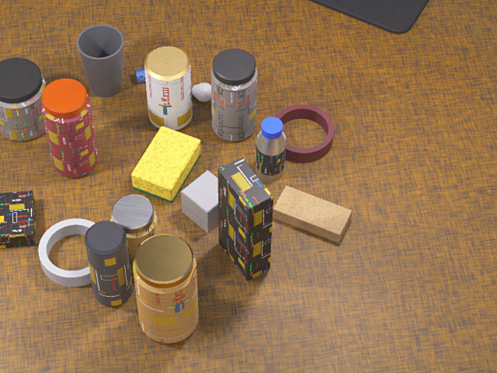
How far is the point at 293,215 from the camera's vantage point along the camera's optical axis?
66.21 inches

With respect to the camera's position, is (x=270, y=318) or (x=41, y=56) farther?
(x=41, y=56)

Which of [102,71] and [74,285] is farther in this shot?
[102,71]

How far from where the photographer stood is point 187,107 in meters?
1.770

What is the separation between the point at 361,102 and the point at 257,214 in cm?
38.5

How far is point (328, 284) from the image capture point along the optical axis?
164.1cm

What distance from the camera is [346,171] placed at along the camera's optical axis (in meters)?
1.756

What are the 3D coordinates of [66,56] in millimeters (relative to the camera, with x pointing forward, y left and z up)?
(1883, 287, 205)

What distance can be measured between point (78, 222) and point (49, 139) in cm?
12.6

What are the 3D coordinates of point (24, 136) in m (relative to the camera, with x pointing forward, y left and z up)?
(1.767, 0.331, 0.074)

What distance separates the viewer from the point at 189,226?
1.695 metres

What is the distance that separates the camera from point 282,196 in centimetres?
170.1

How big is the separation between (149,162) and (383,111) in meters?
0.373

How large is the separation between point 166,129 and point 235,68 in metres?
0.148

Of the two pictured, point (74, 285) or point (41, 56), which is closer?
point (74, 285)

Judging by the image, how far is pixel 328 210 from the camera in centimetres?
168.7

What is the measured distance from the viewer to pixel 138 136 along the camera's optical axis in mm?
1790
